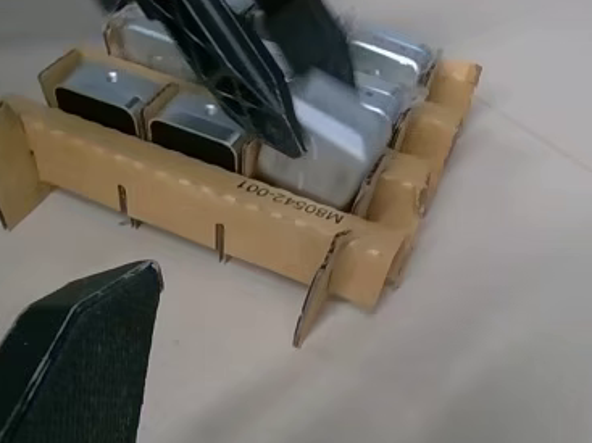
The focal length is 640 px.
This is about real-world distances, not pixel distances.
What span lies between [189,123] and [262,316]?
0.083 metres

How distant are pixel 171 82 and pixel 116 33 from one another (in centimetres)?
4.4

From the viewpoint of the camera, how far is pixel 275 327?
252 mm

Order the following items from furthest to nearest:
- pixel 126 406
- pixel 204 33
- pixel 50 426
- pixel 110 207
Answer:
pixel 110 207 > pixel 204 33 > pixel 126 406 > pixel 50 426

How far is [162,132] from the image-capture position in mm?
262

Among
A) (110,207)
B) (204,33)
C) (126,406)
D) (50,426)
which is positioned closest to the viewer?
(50,426)

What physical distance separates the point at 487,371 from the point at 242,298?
3.98 inches

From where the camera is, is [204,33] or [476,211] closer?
[204,33]

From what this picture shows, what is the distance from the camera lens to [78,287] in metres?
0.084

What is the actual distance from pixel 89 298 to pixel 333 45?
212mm

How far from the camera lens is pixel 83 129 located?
0.265 m

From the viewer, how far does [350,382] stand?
0.237 m

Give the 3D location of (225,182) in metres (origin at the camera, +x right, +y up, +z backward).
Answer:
(-0.028, 0.015, -0.252)

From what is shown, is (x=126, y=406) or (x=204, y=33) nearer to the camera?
(x=126, y=406)

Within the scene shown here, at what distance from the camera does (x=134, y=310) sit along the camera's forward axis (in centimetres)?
9.1

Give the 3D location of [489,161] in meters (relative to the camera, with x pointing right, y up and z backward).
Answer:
(0.101, 0.031, -0.329)

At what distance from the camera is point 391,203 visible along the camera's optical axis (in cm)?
25.9

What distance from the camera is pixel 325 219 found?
24.2cm

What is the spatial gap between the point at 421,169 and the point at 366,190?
0.092ft

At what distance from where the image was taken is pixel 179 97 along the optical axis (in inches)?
10.65

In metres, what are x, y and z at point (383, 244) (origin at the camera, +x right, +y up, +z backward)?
(0.032, -0.008, -0.233)

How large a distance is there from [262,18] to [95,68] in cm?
7.5

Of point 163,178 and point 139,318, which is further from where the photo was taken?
point 163,178
